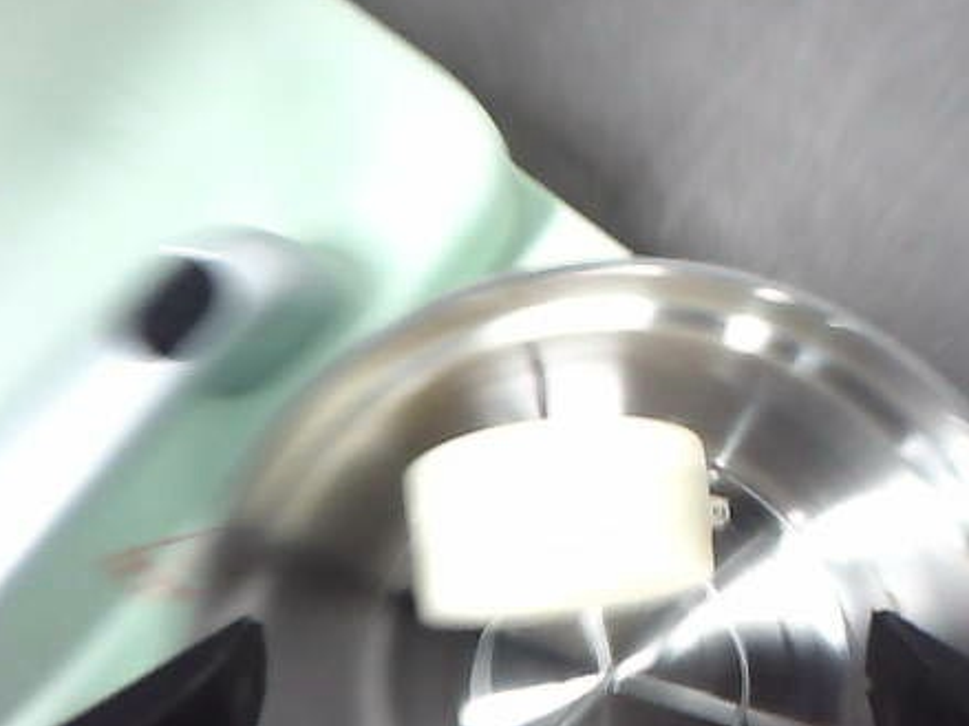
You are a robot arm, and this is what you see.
Q1. Is the gripper going to be short of the smooth bun even after moving 3 centimetres in the direction it points? Write 1 for yes and 0 for no.
A1. 1

